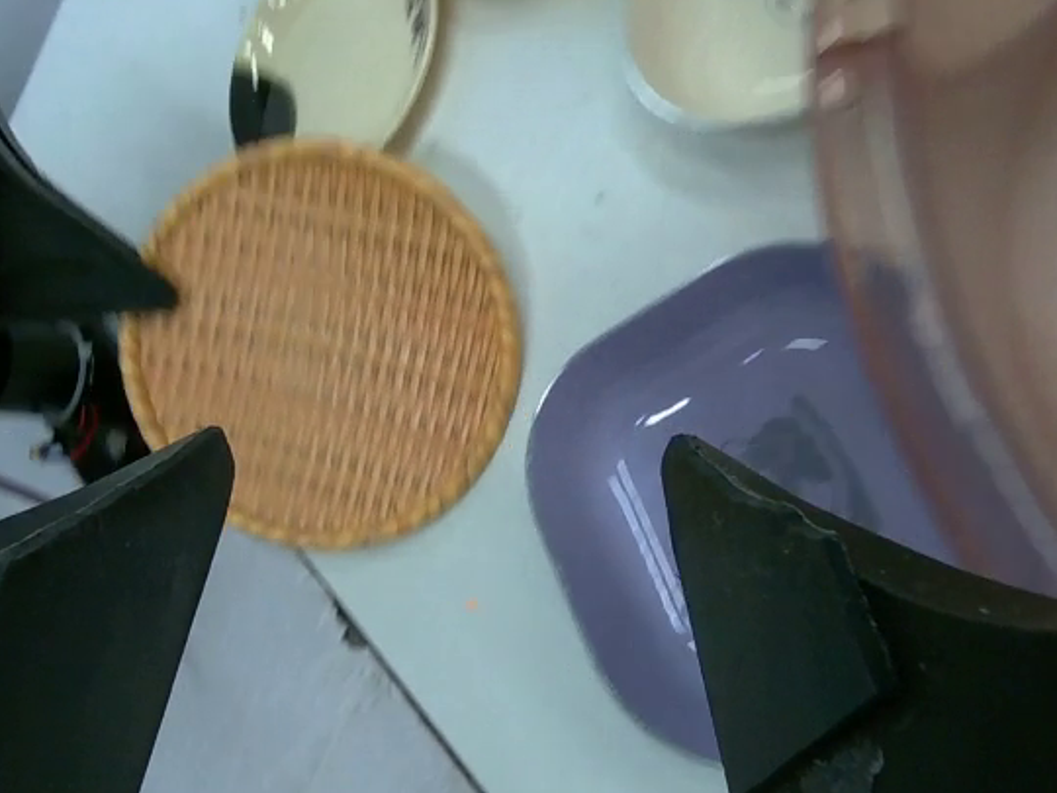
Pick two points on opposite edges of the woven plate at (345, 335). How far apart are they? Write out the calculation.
Physical span: about 17.5 cm
Opposite edges: (176, 204), (473, 480)
Apparent span = sqrt((473 - 176)^2 + (480 - 204)^2) = 405 px
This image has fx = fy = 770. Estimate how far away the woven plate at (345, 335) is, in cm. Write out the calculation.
Distance = focal length * physical span / apparent span = 770 * 17.5 / 405 = 33.3 cm
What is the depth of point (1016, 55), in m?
0.238
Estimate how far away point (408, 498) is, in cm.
33.5
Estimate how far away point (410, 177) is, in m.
0.326
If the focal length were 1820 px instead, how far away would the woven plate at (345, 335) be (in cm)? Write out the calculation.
Distance = focal length * physical span / apparent span = 1820 * 17.5 / 405 = 78.6 cm
